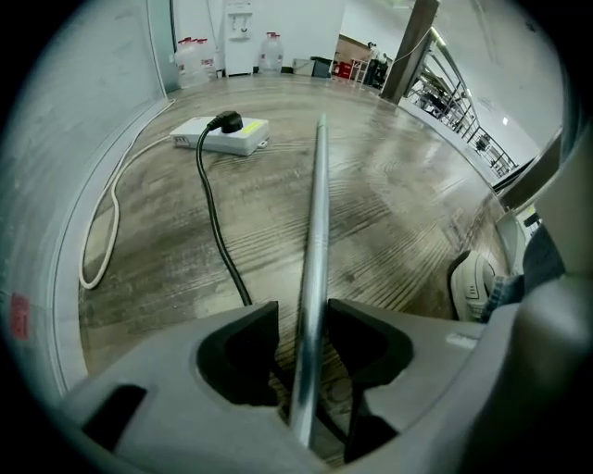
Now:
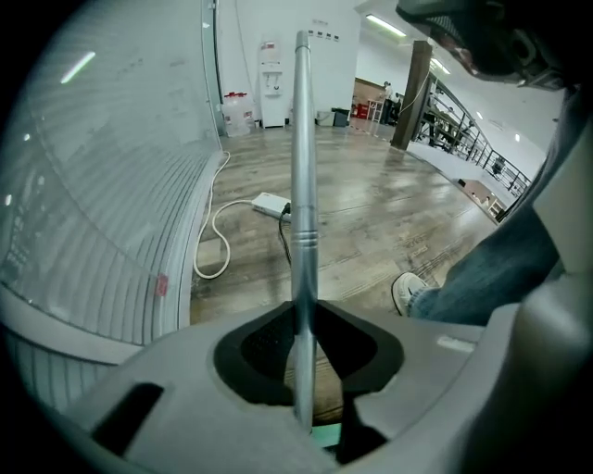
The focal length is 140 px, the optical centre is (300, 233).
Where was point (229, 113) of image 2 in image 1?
[183, 61]
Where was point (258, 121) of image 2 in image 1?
[220, 71]
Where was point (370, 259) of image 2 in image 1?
[407, 224]
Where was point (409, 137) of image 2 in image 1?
[401, 92]
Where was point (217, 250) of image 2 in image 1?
[105, 230]
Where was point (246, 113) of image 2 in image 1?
[206, 61]
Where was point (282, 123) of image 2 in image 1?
[249, 71]
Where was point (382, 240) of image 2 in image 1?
[413, 190]
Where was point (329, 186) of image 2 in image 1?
[310, 112]
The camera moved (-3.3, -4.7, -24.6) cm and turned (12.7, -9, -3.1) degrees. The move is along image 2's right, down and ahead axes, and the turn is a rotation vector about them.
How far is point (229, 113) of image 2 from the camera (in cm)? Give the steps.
Match in image 1: (183, 61)
Lens distortion: too large to triangulate
Depth by eye ≈ 124.5 cm
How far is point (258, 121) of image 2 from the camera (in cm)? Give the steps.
Match in image 1: (220, 71)
Lens distortion: too large to triangulate
Depth by eye ≈ 176.1 cm
